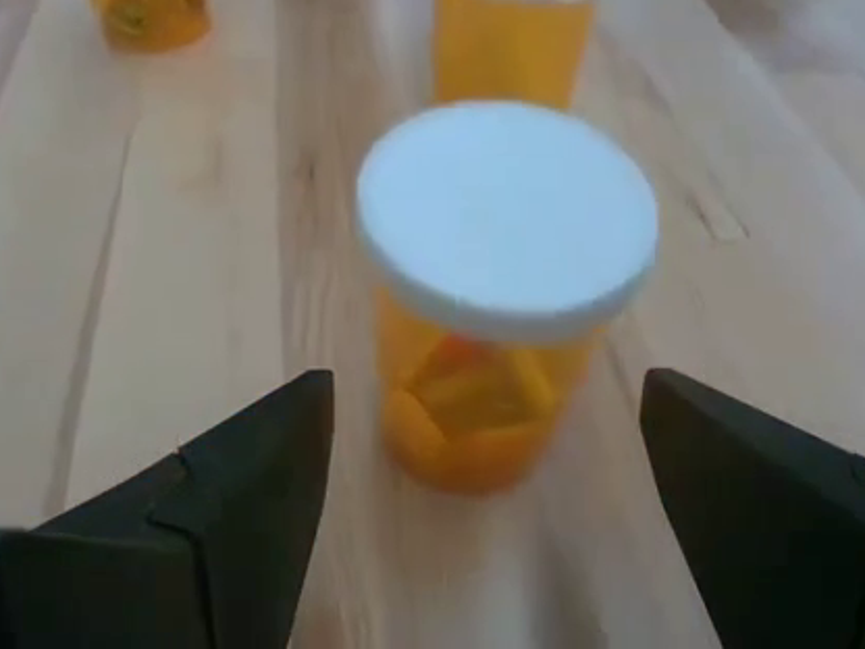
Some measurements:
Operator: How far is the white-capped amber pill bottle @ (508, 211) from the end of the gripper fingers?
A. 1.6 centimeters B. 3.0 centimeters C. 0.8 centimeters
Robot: B
